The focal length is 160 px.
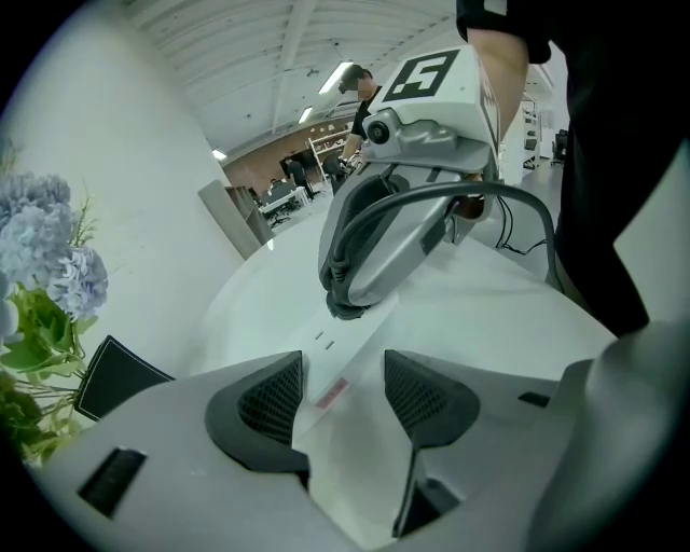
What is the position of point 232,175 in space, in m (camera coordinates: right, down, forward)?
(-3.356, -2.978, 3.822)

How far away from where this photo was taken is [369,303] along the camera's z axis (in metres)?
0.117

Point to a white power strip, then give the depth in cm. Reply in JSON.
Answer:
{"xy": [340, 348], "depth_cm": 10.7}

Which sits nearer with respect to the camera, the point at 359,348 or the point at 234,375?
the point at 234,375

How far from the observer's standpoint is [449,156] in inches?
3.68

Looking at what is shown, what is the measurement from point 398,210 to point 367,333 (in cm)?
9.0

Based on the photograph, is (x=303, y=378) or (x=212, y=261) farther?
(x=212, y=261)

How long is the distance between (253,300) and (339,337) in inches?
7.54

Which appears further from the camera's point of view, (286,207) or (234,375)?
(286,207)

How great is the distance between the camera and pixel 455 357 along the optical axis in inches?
4.12

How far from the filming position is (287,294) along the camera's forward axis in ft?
0.735

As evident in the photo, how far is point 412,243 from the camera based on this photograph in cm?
10.1

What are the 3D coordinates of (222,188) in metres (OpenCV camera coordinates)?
(-0.658, -0.468, 0.691)

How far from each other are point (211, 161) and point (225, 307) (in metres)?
1.740

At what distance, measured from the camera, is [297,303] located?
0.205 meters

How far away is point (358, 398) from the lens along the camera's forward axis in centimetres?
10.2

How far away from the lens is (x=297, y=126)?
152.06 inches

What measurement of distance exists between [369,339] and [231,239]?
1.040 metres
